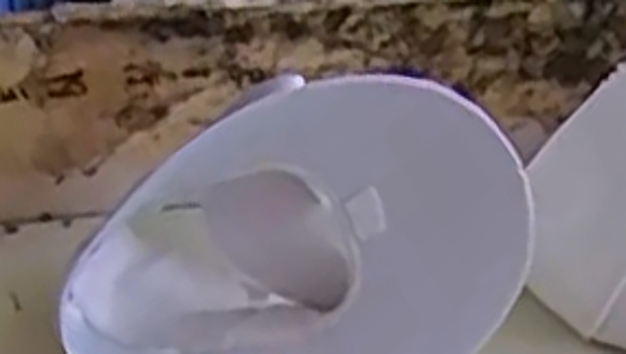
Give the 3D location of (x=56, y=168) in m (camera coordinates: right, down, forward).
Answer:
(-0.107, -0.004, 0.570)

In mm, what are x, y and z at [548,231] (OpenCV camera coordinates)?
(83, 19, 493)

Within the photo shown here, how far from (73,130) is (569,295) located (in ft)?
0.679

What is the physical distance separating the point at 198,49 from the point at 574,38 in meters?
0.151

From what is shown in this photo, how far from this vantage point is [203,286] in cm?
52.5

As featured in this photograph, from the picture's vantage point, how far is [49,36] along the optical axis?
530 mm

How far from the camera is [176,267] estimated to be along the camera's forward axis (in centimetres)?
53.3

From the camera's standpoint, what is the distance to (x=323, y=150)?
45.7cm

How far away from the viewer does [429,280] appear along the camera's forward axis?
1.551 ft

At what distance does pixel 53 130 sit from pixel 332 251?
14.2 centimetres

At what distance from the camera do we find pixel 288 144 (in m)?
0.452

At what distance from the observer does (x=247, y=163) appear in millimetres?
457

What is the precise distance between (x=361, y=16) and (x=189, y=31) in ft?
0.223

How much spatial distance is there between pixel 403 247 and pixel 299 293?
2.17 inches

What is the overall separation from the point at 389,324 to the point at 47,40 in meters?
0.174

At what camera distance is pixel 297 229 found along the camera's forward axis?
493 mm

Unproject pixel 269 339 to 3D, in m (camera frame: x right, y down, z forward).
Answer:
(-0.016, 0.059, 0.501)

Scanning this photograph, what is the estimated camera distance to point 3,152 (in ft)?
1.849
